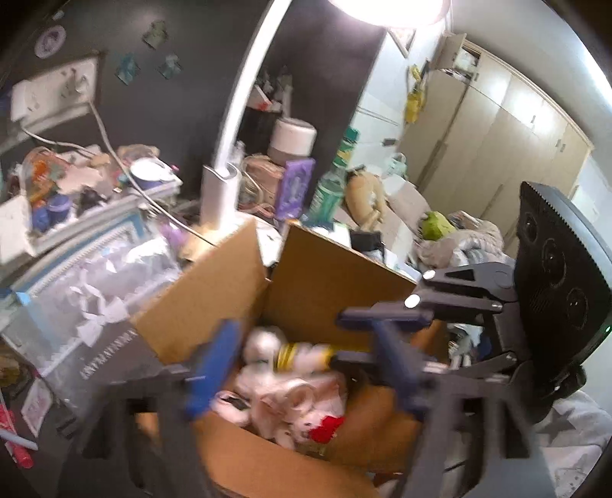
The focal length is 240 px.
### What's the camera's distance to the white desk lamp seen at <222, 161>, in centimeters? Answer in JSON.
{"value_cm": 32.1}

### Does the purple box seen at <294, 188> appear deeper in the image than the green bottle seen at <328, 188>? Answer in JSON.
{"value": true}

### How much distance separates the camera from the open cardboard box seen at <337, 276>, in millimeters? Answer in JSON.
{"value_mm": 204}

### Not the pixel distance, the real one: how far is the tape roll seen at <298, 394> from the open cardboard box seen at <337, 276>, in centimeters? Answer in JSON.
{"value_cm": 12.1}

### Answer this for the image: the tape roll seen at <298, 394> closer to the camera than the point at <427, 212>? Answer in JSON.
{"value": true}

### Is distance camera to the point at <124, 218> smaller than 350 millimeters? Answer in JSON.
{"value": true}

